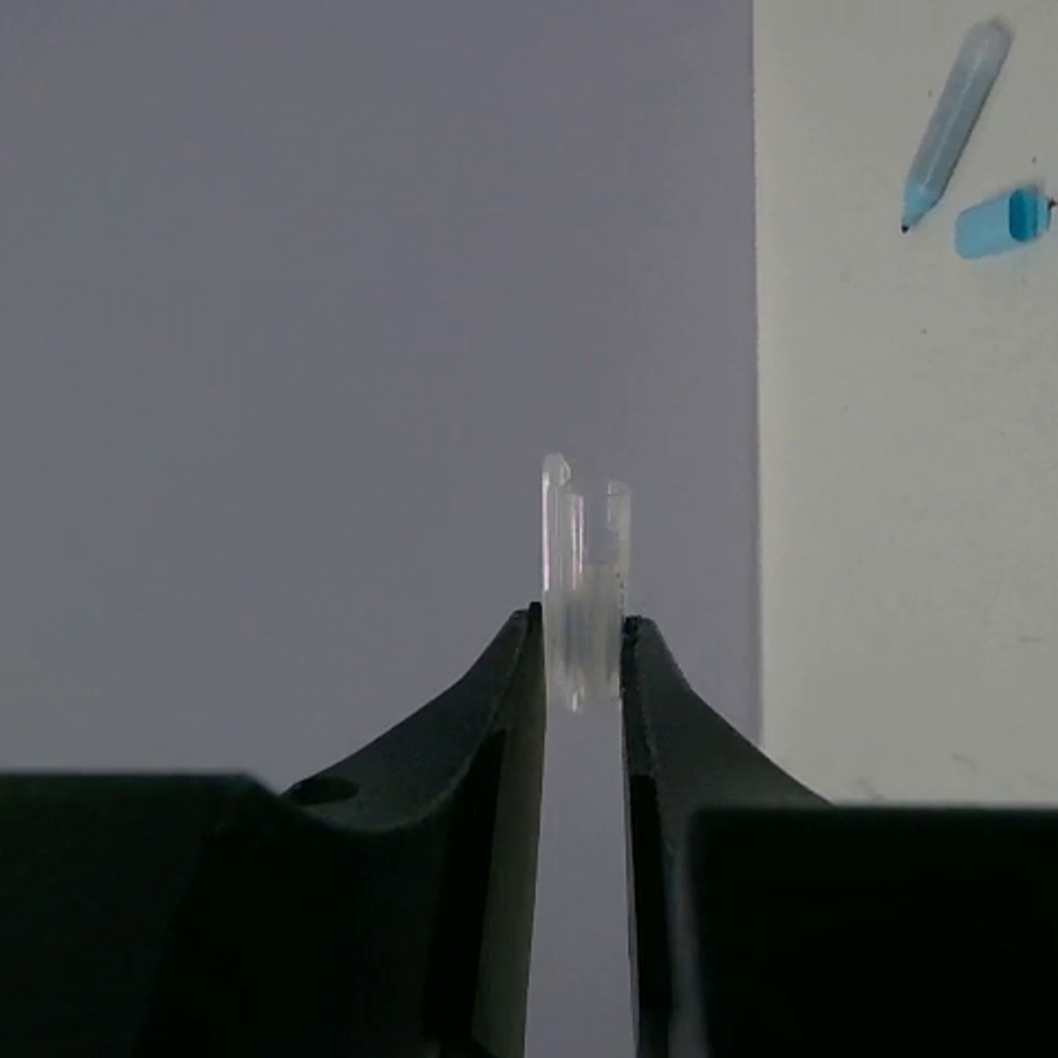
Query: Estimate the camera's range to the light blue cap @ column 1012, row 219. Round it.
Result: 0.37 m
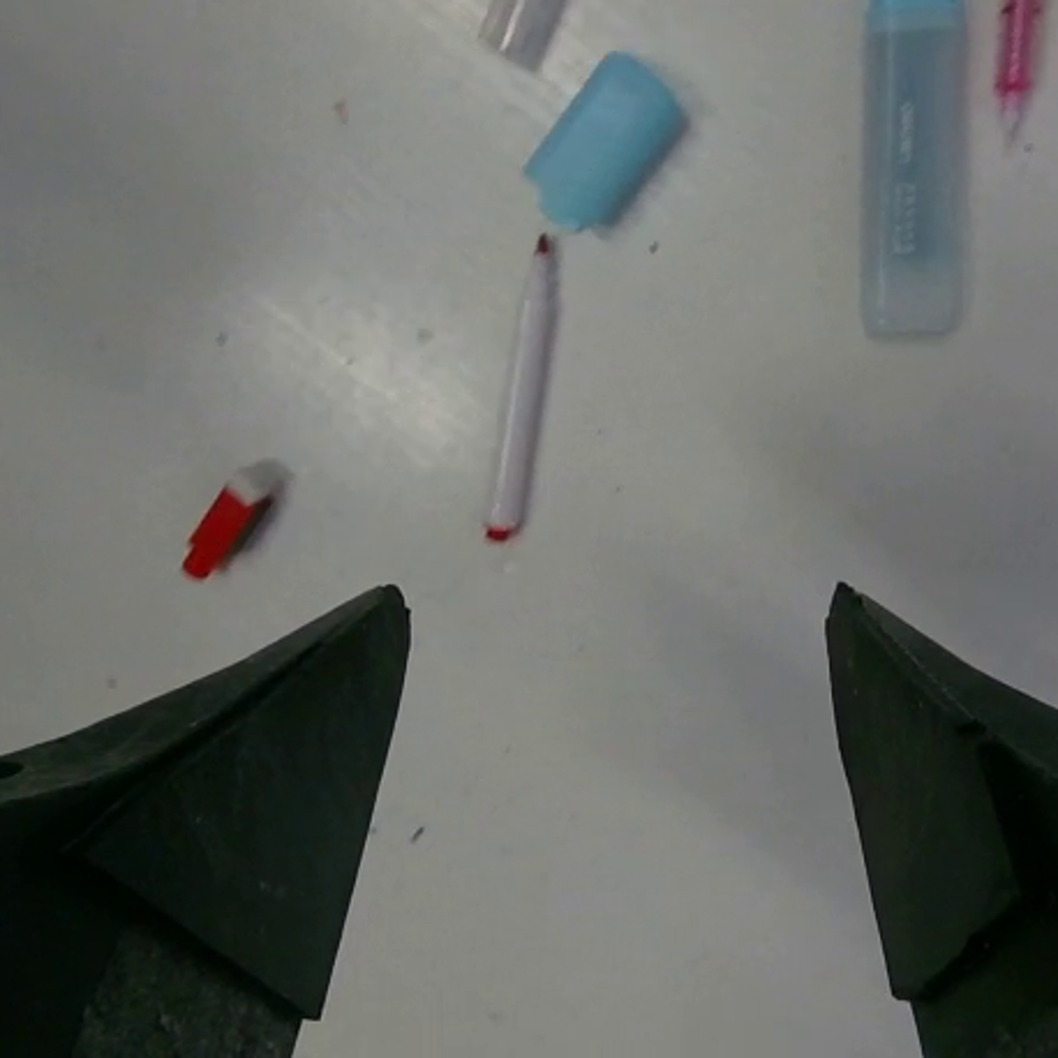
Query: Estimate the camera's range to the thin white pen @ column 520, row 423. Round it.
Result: 0.26 m
